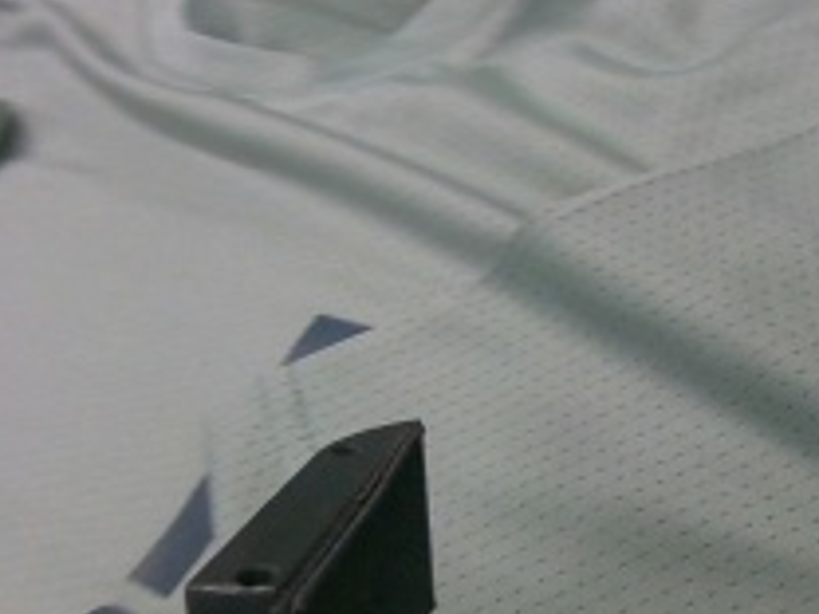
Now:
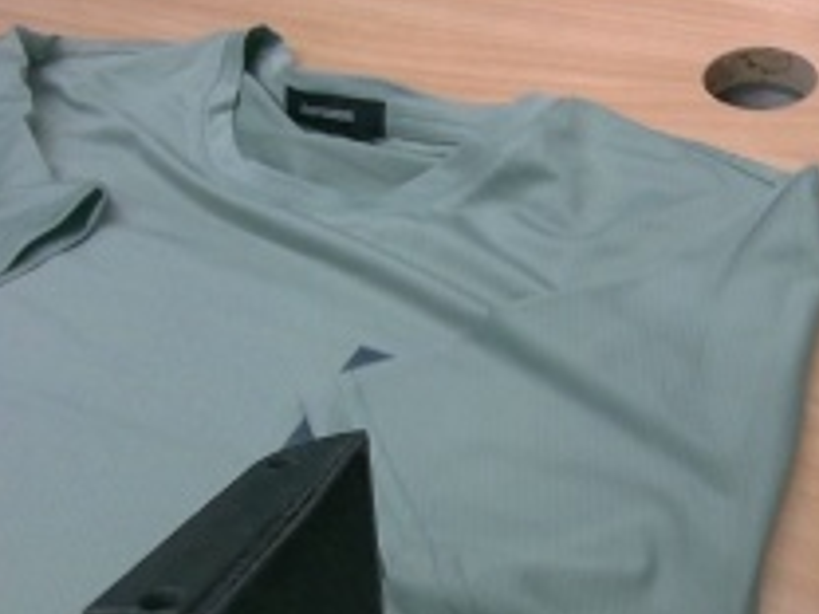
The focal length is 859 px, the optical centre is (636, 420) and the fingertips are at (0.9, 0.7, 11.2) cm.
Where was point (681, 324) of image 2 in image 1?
out of view
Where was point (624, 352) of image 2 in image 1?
[785, 275]
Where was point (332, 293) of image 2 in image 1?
[287, 225]
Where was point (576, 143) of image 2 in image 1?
out of view
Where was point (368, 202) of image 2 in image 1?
[347, 69]
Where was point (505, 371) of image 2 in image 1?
[558, 338]
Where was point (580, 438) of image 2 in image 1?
[691, 458]
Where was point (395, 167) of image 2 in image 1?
[386, 2]
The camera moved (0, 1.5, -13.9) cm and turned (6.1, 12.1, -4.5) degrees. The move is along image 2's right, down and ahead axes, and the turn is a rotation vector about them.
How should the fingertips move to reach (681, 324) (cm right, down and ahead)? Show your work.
Match in image 1: out of view, so can't triangulate
Depth by eye ≈ 28.3 cm
Right of the camera = (x - centre x) × depth / focal length = (681 - 636) × 28.3 / 859 = 1.5 cm
Down from the camera = (y - centre y) × depth / focal length = (324 - 420) × 28.3 / 859 = -3.2 cm
From the fingertips = (right, down, depth) - fingertips = (1.5, -3.2, 28.3) - (0.9, 0.7, 11.2) = (0.6, -3.9, 17.1) cm
Would the fingertips close on that exact spot? no
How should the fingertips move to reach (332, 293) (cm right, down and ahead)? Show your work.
Match in image 1: (287, 225)
Lens distortion: small
With the camera's turn undone = (287, 225) rotated by (-6.1, -12.1, 4.5) degrees = (78, 266)
Disparity in x = 78 - 332 = -254 px
Pixels from centre = 78 - 636 = -558 px
Depth = (focal length × move right - pixels from centre × move ahead) / disparity = (859 × 0 - (-558) × (-13.9)) / (-254) = (0 - 7756.2) / (-254) = -7756.2 / (-254) = 30.5 cm
Right of the camera = (x - centre x) × depth / focal length = (332 - 636) × 30.5 / 859 = -10.8 cm
Down from the camera = (y - centre y) × depth / focal length = (293 - 420) × 30.5 / 859 = -4.5 cm
From the fingertips = (right, down, depth) - fingertips = (-10.8, -4.5, 30.5) - (0.9, 0.7, 11.2) = (-11.7, -5.2, 19.3) cm
Would the fingertips close on that exact spot? no
